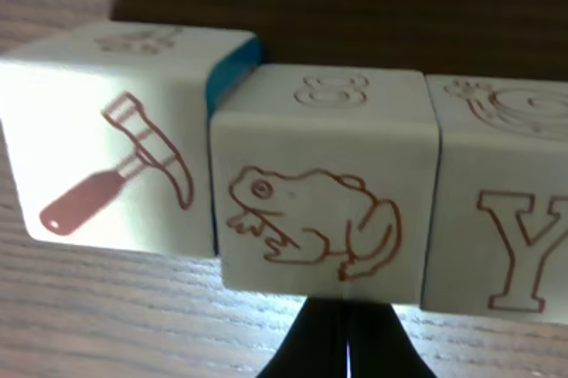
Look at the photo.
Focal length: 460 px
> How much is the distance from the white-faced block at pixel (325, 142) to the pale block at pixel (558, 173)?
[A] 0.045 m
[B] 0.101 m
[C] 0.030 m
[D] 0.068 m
[C]
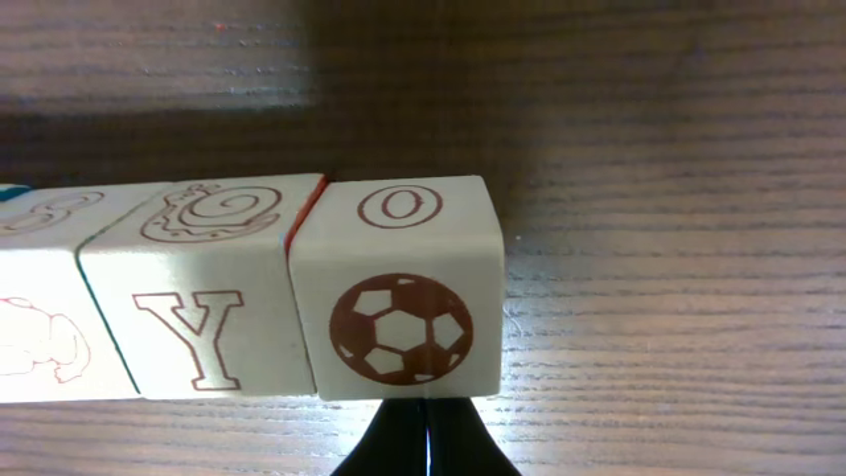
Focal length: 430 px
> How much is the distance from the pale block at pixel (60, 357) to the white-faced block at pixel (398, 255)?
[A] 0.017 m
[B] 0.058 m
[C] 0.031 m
[B]
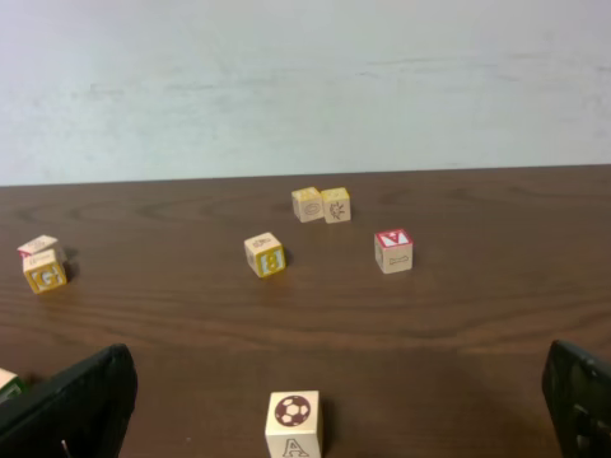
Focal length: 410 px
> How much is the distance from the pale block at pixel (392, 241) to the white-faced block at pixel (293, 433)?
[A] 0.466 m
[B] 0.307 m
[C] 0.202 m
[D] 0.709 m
[C]
